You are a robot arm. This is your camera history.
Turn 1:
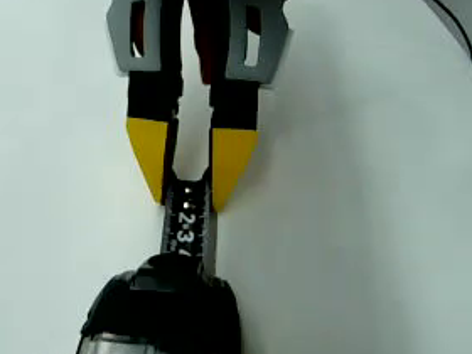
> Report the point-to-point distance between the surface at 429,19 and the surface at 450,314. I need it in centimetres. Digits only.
32.8
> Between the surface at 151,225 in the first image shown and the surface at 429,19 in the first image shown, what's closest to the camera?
surface at 151,225 in the first image shown
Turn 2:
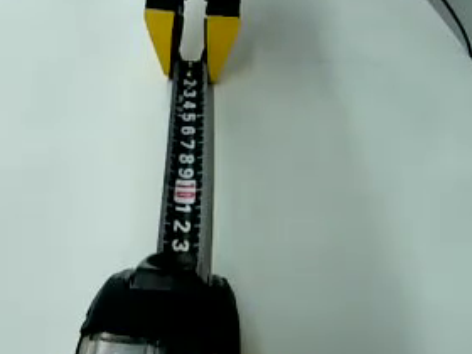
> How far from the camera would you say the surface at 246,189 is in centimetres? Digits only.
19.5
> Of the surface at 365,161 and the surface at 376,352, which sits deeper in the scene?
surface at 365,161
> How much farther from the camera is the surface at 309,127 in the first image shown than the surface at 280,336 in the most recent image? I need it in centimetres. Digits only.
7.4
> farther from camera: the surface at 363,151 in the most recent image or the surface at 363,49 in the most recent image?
surface at 363,49 in the most recent image
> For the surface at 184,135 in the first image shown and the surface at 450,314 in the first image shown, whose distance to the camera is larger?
surface at 184,135 in the first image shown
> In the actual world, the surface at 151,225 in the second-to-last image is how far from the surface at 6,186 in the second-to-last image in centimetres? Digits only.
9.8
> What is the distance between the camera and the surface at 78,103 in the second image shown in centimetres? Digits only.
22.1
